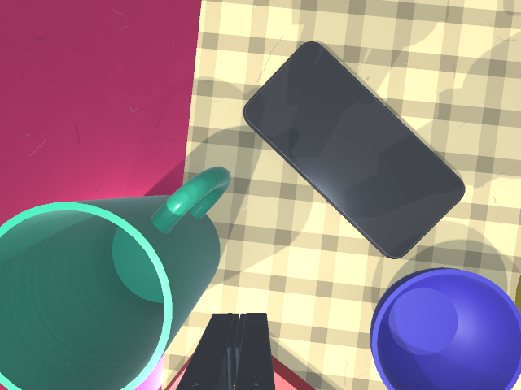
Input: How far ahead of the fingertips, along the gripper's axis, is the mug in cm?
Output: About 9.5 centimetres, forward only.
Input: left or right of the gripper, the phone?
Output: right
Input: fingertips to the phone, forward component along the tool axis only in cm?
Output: 11.2 centimetres ahead.
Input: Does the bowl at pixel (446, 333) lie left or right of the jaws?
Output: Confirmed: right.
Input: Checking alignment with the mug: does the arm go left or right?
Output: My answer: left.
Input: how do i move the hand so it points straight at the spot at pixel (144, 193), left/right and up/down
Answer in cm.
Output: Go 7.9 centimetres left and 4.2 centimetres up.
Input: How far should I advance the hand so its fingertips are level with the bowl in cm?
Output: 11.0 centimetres in the pointing direction.
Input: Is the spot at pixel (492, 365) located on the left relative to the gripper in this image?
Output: No
